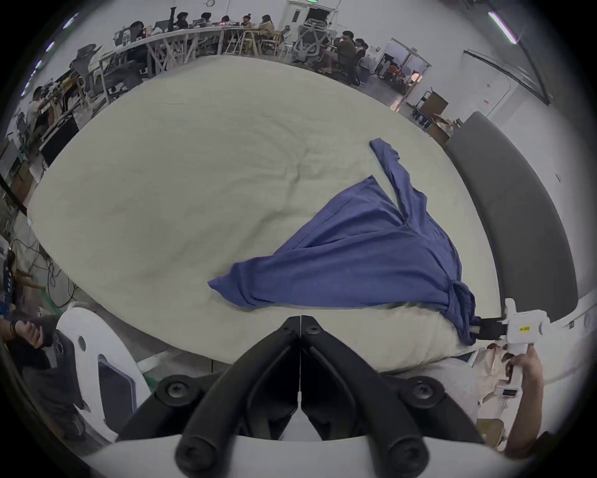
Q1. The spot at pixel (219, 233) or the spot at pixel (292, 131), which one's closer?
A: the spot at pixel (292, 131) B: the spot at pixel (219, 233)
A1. B

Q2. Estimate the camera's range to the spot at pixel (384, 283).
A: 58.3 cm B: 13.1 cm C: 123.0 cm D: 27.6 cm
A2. D

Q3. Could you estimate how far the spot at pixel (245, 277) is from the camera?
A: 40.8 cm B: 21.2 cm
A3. B

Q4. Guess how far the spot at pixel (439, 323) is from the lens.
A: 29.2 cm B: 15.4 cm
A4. A

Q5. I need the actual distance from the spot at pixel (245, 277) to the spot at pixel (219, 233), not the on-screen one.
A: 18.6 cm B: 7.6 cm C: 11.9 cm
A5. B

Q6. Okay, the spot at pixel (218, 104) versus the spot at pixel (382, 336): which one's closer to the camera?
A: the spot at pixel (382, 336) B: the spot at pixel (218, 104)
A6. A

